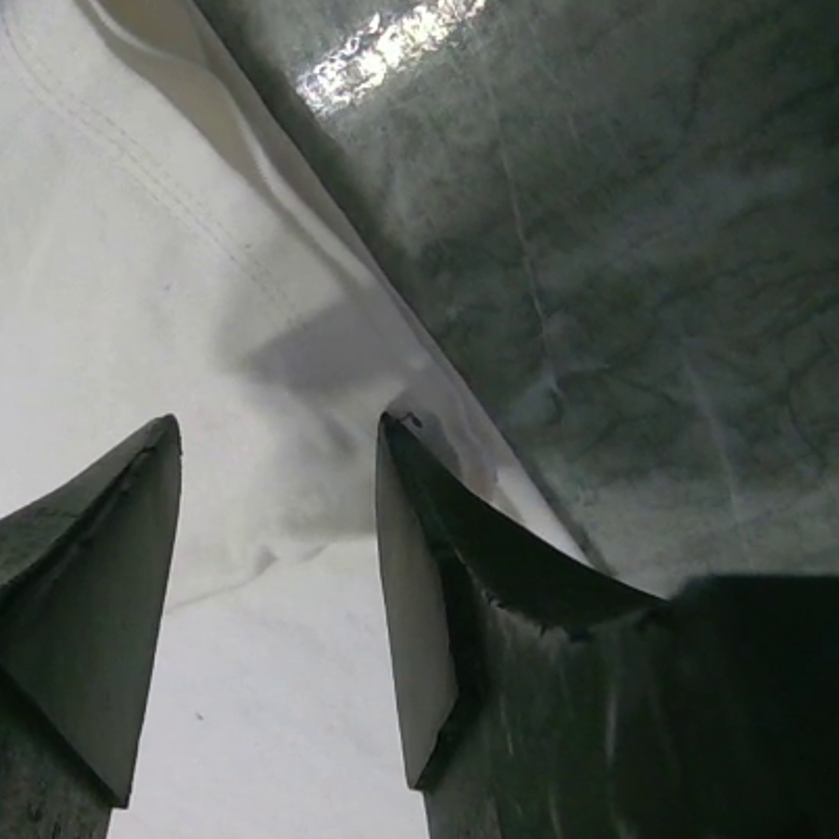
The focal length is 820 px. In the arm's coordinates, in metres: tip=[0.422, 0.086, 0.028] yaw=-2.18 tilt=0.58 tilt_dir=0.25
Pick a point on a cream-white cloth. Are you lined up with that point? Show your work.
Cream-white cloth: at (90, 249)
Spot straight below the gripper: (297, 415)
Offset right in the image: about -0.041 m
Offset up in the image: about 0.029 m
Image right, in the arm's axes = (cos(yaw), sin(yaw)) = (cos(-2.18), sin(-2.18)) = (-0.572, -0.820)
Image up, in the arm's axes = (-sin(yaw), cos(yaw)) = (0.820, -0.572)
Move = offset right * image right + offset up * image up = -0.041 * (-0.572, -0.820) + 0.029 * (0.820, -0.572) = (0.047, 0.017) m
Target = tip + move = (0.422, 0.086) + (0.047, 0.017) = (0.469, 0.103) m
Distance to move = sqrt(0.047^2 + 0.017^2) = 0.050 m
Lined up (within 0.02 m)? 0.050 >= 0.02, so no
